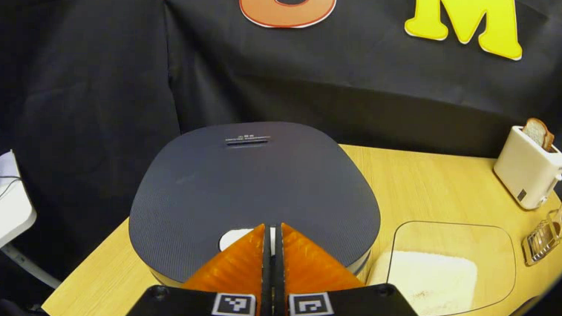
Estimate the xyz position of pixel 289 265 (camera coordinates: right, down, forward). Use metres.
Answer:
(0.004, 0.060, 0.103)

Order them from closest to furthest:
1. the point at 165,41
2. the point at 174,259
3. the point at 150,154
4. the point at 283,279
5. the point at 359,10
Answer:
1. the point at 283,279
2. the point at 174,259
3. the point at 359,10
4. the point at 165,41
5. the point at 150,154

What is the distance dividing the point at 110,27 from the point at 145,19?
0.409 ft

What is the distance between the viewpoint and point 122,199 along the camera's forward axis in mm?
760

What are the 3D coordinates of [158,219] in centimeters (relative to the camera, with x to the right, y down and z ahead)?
(-8.9, 5.4, 15.2)

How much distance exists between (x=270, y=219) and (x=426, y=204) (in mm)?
387

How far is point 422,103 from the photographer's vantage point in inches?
19.25

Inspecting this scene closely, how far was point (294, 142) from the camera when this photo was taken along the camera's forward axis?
0.249 m

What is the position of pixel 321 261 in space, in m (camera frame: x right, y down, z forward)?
(0.020, 0.059, 0.106)

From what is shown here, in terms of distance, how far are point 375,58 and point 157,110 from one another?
711 millimetres

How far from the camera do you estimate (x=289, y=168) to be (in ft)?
0.695

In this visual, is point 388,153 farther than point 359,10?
Yes

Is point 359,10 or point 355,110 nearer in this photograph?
point 359,10

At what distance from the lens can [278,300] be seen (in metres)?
0.077

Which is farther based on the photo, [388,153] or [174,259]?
[388,153]

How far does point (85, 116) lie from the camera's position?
1.813 ft

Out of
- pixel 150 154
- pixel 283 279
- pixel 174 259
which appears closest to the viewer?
pixel 283 279

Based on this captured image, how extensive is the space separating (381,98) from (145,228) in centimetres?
55.9

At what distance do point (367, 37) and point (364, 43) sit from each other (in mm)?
19

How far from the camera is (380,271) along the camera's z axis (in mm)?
272

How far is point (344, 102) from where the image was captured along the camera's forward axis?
0.569m

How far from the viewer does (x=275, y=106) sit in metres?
0.638

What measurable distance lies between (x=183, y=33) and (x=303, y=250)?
2.546 feet
